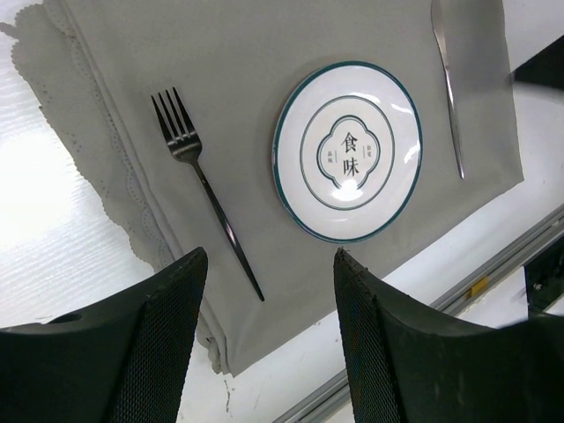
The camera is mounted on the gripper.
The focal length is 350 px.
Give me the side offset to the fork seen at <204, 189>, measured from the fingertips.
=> Probably 6.3 centimeters left.
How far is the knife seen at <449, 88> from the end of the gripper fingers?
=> approx 36.5 centimeters
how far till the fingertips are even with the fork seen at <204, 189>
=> Around 12.9 centimeters forward.
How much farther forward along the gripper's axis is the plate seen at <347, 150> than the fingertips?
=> 19.9 centimeters.
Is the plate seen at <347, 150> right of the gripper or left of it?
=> The answer is right.
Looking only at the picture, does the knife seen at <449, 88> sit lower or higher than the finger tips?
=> The knife seen at <449, 88> is higher in the picture.
